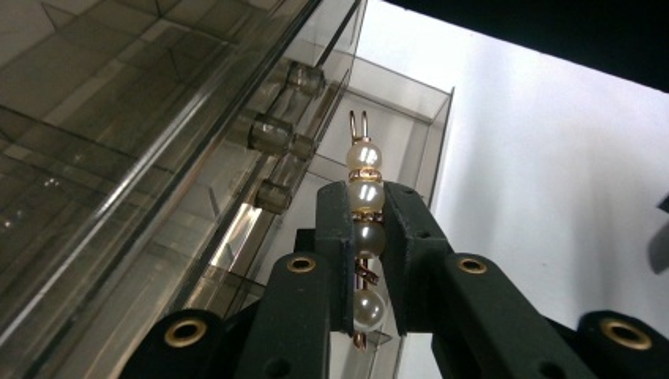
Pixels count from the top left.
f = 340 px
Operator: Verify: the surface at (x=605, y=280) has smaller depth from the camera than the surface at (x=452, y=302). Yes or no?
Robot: No
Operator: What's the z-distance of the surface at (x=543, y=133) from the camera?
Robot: About 0.241 m
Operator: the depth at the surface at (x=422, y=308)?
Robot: About 0.078 m
